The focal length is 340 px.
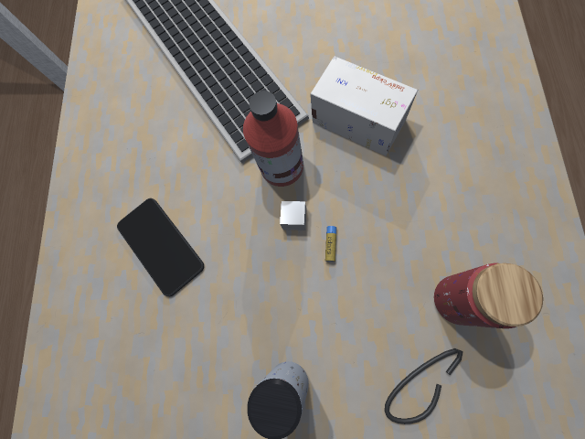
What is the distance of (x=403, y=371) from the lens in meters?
0.444

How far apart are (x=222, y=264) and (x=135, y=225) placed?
15.1cm

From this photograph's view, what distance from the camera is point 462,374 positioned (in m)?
0.437

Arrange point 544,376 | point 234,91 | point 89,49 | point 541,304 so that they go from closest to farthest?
point 541,304, point 544,376, point 234,91, point 89,49

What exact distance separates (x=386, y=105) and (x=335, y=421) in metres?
0.417

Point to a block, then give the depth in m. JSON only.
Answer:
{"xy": [293, 215], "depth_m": 0.479}

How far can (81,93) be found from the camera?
0.613 metres

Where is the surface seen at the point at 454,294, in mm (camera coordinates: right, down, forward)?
(181, 83, 383)

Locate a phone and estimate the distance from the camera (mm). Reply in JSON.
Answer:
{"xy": [160, 247], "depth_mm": 513}

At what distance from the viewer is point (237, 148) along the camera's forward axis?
0.538m

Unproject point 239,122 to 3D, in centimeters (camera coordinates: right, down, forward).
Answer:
(-8.5, -15.5, 54.7)

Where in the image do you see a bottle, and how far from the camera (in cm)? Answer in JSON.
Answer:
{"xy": [273, 139], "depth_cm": 40.5}

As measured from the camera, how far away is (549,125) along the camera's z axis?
512 mm

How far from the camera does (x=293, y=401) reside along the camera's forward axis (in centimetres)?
32.6

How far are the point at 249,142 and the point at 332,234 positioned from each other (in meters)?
0.172

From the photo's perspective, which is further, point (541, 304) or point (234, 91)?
point (234, 91)

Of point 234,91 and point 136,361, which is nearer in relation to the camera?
point 136,361

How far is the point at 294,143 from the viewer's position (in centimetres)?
43.0

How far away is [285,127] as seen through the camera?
1.329 feet

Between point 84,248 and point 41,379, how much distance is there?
0.624 feet

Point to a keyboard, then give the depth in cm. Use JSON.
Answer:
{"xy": [213, 63], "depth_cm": 58.5}
